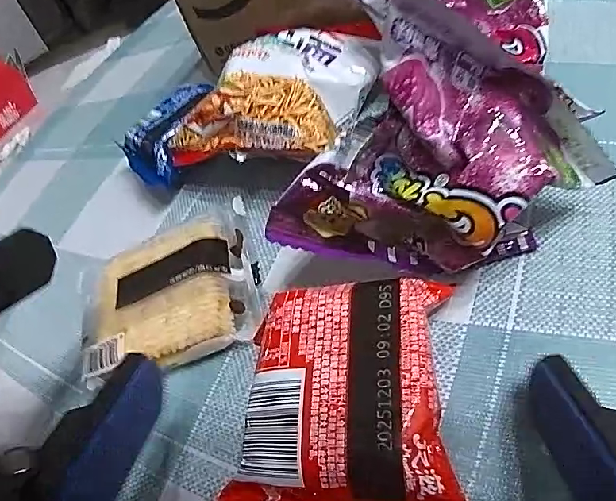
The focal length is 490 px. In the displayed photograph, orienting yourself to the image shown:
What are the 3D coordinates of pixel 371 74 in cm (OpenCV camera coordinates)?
(2.8, -8.0, 21.0)

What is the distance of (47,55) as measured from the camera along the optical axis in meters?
2.60

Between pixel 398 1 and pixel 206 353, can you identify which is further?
pixel 206 353

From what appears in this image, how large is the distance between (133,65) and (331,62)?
10.51 inches

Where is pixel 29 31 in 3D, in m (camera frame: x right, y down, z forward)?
(-1.722, -1.301, 2.409)

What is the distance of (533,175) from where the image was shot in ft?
0.37

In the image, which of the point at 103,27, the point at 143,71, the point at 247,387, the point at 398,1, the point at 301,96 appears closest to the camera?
the point at 398,1

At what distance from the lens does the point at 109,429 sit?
0.09 m

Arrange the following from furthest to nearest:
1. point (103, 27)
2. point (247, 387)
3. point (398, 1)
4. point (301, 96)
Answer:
point (103, 27), point (301, 96), point (247, 387), point (398, 1)

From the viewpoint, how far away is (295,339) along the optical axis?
0.12 m

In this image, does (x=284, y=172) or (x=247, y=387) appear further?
(x=284, y=172)

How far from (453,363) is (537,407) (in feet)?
0.10

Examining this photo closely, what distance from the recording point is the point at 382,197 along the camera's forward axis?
0.13m

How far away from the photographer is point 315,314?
128mm

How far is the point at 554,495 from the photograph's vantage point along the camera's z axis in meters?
0.10

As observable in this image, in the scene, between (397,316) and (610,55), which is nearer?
(397,316)

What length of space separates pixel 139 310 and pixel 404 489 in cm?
11.4

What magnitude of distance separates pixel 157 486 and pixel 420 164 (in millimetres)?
128

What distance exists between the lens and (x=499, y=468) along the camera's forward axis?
0.11 metres

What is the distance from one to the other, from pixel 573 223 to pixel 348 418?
0.10m

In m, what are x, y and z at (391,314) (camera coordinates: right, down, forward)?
(0.021, 0.016, 0.121)

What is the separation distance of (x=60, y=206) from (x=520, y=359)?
0.27 m

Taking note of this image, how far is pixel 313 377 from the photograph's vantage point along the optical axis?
0.385ft
